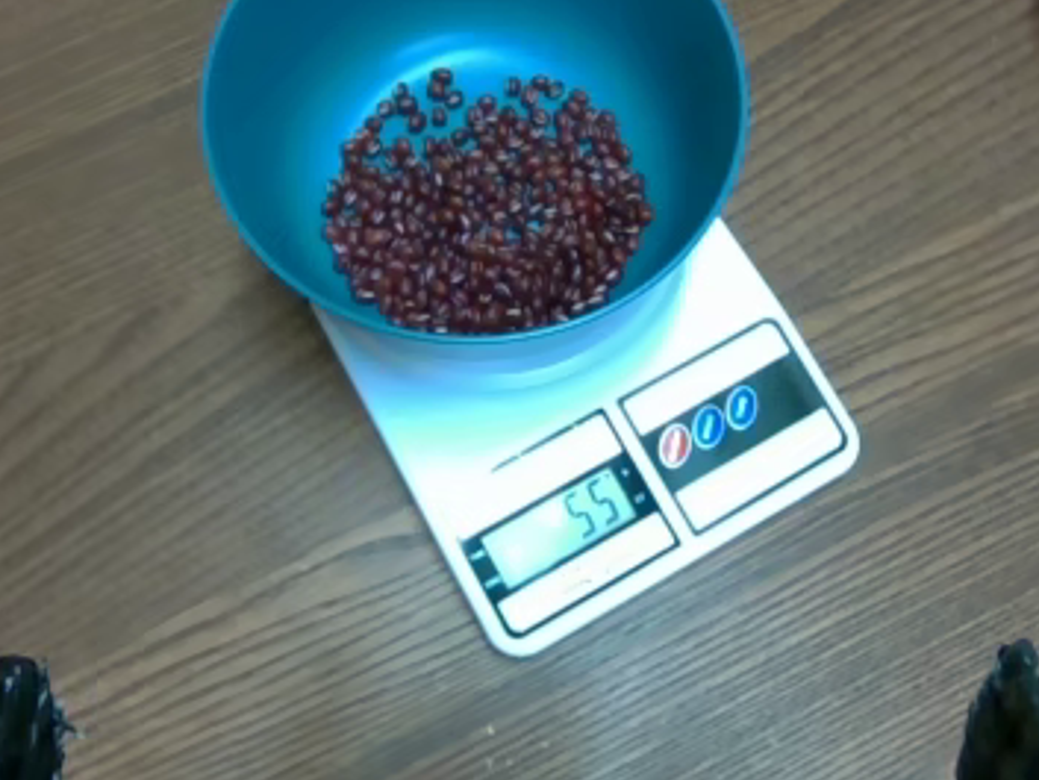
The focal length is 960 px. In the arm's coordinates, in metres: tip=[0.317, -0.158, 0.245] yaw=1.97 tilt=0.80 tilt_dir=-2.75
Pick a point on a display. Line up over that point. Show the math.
Display: pixel (557, 519)
Spot straight below the gripper: (513, 719)
Error right in the image ≈ 0.014 m
Error up in the image ≈ 0.066 m
Image right, in the arm's axes = (cos(yaw), sin(yaw)) = (cos(1.97), sin(1.97)) = (-0.389, 0.921)
Image up, in the arm's axes = (-sin(yaw), cos(yaw)) = (-0.921, -0.389)
Move = error right × image right + error up × image up = 0.014 × (-0.389, 0.921) + 0.066 × (-0.921, -0.389) = (-0.066, -0.013) m
Goal = tip + move = (0.317, -0.158) + (-0.066, -0.013) = (0.251, -0.171) m
Length of the move = √((-0.066)² + (-0.013)²) = 0.067 m
Lined up already (within 0.02 m)? 0.067 ≥ 0.02, so no
